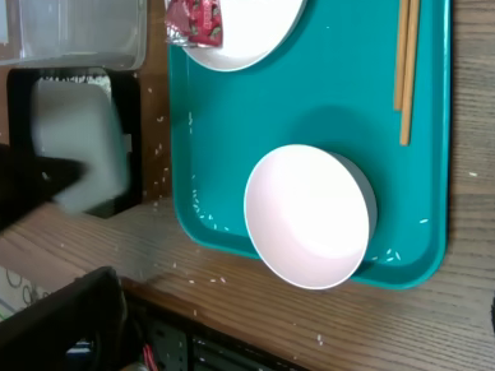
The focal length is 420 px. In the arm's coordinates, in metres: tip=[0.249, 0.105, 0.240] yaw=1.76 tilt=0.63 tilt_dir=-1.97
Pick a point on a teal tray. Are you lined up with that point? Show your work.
Teal tray: pixel (311, 97)
Spot straight below the gripper: (480, 159)
Offset right in the picture ≈ -0.147 m
Offset up in the picture ≈ 0.045 m
Picture right, in the arm's axes = (cos(yaw), sin(yaw)) = (cos(1.76), sin(1.76)) = (-0.188, 0.982)
Picture up, in the arm's axes = (-sin(yaw), cos(yaw)) = (-0.982, -0.188)
Move = offset right × picture right + offset up × picture up = -0.147 × (-0.188, 0.982) + 0.045 × (-0.982, -0.188) = (-0.017, -0.153) m
Target = tip + move = (0.249, 0.105) + (-0.017, -0.153) = (0.232, -0.048) m
Distance to move = √((-0.017)² + (-0.153)²) = 0.154 m
Lined up (within 0.02 m)? 0.154 ≥ 0.02, so no
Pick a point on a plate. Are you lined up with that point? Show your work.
Plate: pixel (260, 18)
Spot straight below the gripper: (480, 159)
Offset right in the picture ≈ -0.203 m
Offset up in the picture ≈ 0.121 m
Picture right, in the arm's axes = (cos(yaw), sin(yaw)) = (cos(1.76), sin(1.76)) = (-0.188, 0.982)
Picture up, in the arm's axes = (-sin(yaw), cos(yaw)) = (-0.982, -0.188)
Move = offset right × picture right + offset up × picture up = -0.203 × (-0.188, 0.982) + 0.121 × (-0.982, -0.188) = (-0.081, -0.222) m
Target = tip + move = (0.249, 0.105) + (-0.081, -0.222) = (0.168, -0.117) m
Distance to move = √((-0.081)² + (-0.222)²) = 0.236 m
Lined up (within 0.02 m)? 0.236 ≥ 0.02, so no
